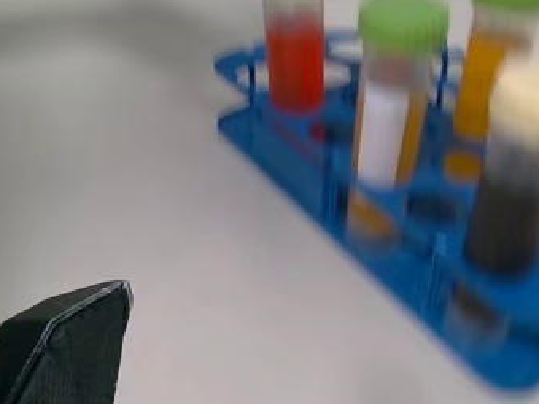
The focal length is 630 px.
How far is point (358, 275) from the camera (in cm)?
29.5
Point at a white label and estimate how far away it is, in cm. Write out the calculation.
Position in the image: (387, 105)
Edge pixels: (361, 133), (402, 137)
Size in pixels = √((402 - 361)² + (137 - 133)²) = 41 px
Physical size ≈ 1.7 cm
Depth = focal length × physical size / size in pixels = 630 × 1.7 / 41 = 26.1 cm
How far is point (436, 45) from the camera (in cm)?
23.6
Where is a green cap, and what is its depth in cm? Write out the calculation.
Position in the image: (401, 21)
Edge pixels: (360, 23), (447, 23)
Size in pixels = 447 - 360 = 87 px
Physical size ≈ 3.3 cm
Depth = focal length × physical size / size in pixels = 630 × 3.3 / 87 = 23.9 cm
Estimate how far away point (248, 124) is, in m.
0.345
